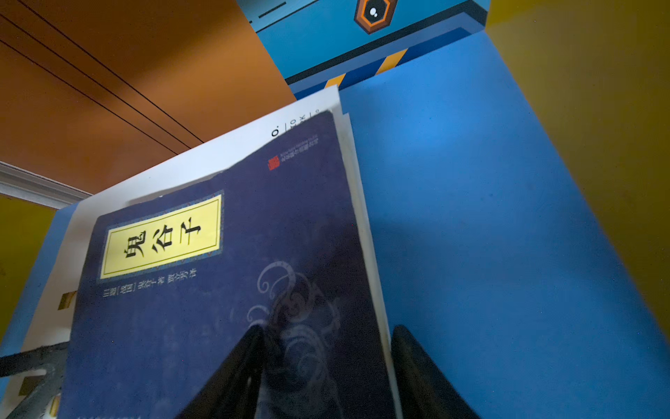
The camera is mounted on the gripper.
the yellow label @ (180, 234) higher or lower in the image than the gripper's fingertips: Higher.
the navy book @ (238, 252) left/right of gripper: Left.
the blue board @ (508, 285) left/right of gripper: Right.
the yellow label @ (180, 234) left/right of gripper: Left.
